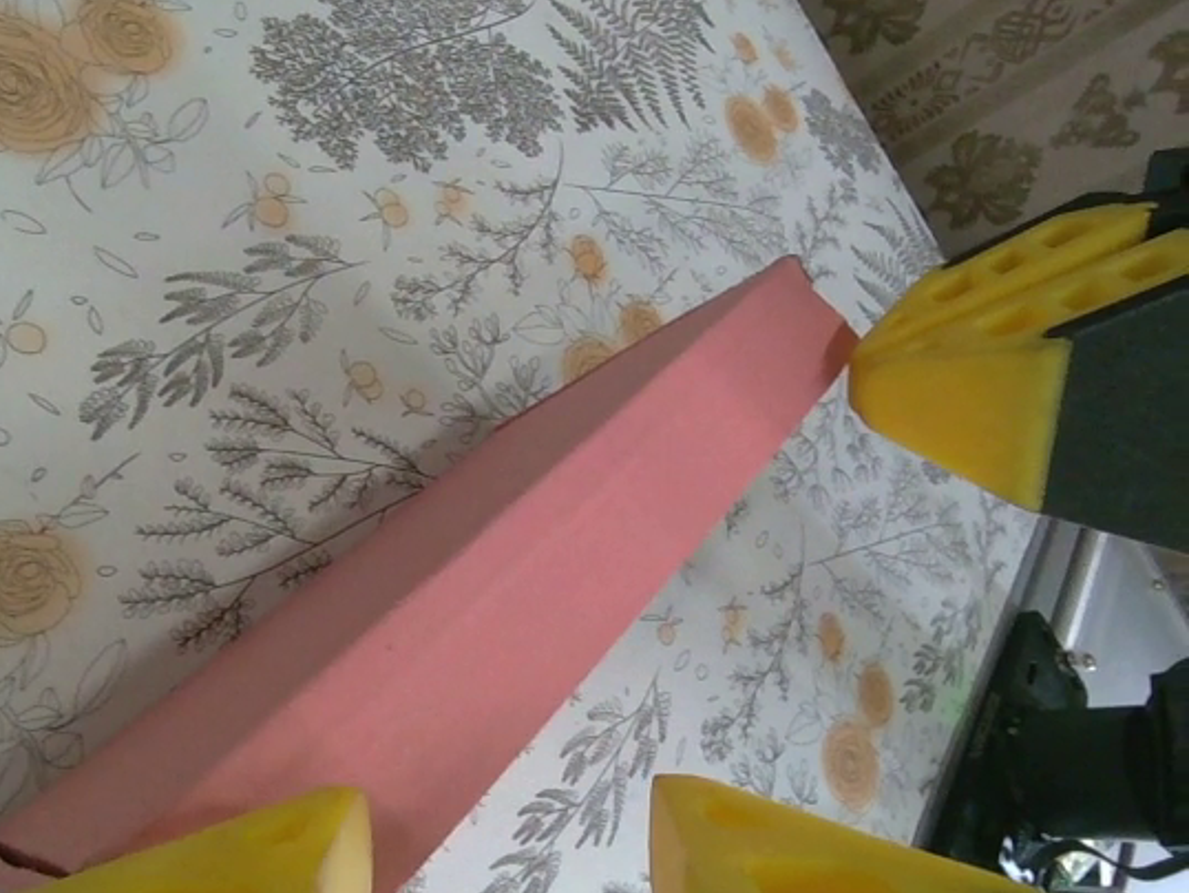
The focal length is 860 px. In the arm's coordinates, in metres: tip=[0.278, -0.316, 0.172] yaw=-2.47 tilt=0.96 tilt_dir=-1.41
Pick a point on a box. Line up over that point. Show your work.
Box: at (440, 613)
Spot straight below the gripper: (378, 821)
Offset right in the picture: about 0.010 m
Offset up in the picture: about 0.030 m
Picture right, in the arm's axes = (cos(yaw), sin(yaw)) = (cos(-2.47), sin(-2.47)) = (-0.783, -0.622)
Picture up, in the arm's axes = (-sin(yaw), cos(yaw)) = (0.622, -0.783)
Move = offset right * picture right + offset up * picture up = 0.010 * (-0.783, -0.622) + 0.030 * (0.622, -0.783) = (0.011, -0.030) m
Target = tip + move = (0.278, -0.316) + (0.011, -0.030) = (0.289, -0.346) m
Distance to move = sqrt(0.011^2 + (-0.030)^2) = 0.032 m
Lined up already (within 0.02 m)? 0.032 >= 0.02, so no
